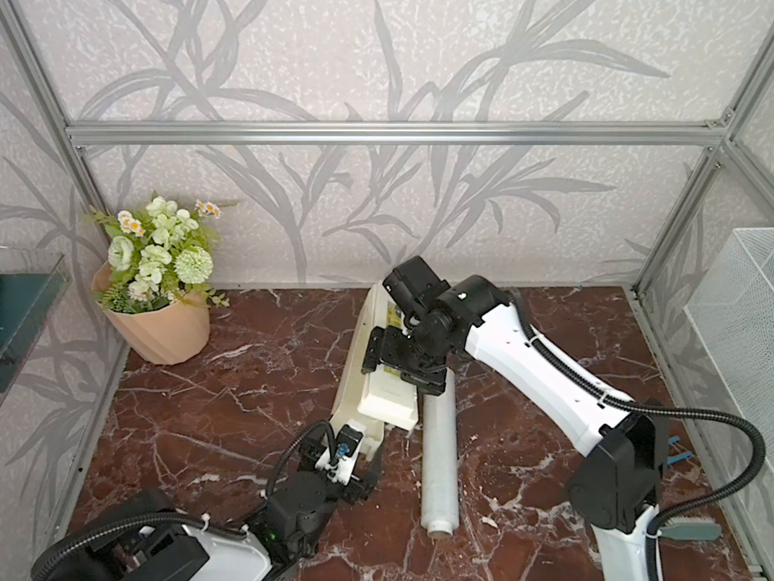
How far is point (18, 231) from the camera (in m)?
0.868
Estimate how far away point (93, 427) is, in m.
1.053
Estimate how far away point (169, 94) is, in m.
0.931
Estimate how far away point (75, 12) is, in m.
0.824
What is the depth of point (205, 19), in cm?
83.8
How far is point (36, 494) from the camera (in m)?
0.912
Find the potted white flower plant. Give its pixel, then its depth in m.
(152, 279), 0.881 m
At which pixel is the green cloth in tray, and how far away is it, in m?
(12, 303), 0.771 m
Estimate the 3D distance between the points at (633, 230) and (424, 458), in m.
0.701
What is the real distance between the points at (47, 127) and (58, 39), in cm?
14.9
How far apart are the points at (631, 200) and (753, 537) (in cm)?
66.9
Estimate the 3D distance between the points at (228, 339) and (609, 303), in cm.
86.0
